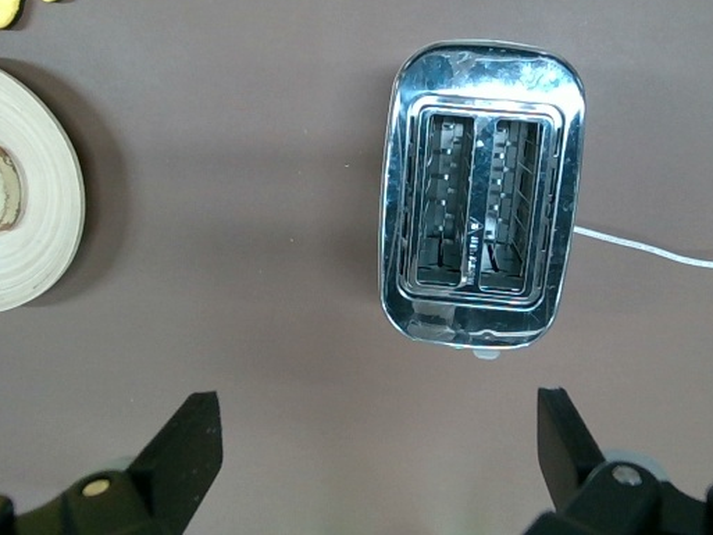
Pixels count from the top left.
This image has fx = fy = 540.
Q1. How much approach distance remains between the fingertips and the toaster at (481,214)? Use mm. Answer in JSON.
A1. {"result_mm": 267}

Q2. left or right to line up w/ the toaster at (481,214)? Answer in JSON.
A2. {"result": "right"}

Q3. Up-down offset from the TCP line to the toaster at (481,214), per the wrist camera? Use mm. Answer in JSON. Count down as positive.
A3. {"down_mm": -20}

